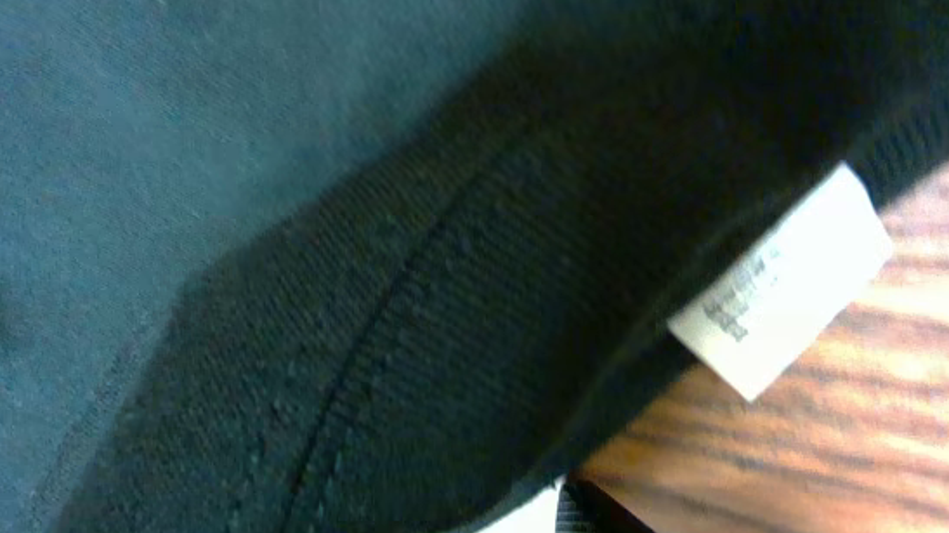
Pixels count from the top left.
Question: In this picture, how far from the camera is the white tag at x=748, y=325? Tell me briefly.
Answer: Looking through the camera, the white tag at x=748, y=325 is about 79 millimeters away.

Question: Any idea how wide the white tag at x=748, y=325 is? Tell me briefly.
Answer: To fit around the white tag at x=748, y=325, the fingers should spread 16 millimeters.

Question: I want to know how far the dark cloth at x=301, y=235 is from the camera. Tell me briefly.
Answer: The estimated depth of the dark cloth at x=301, y=235 from the camera is 93 millimeters.

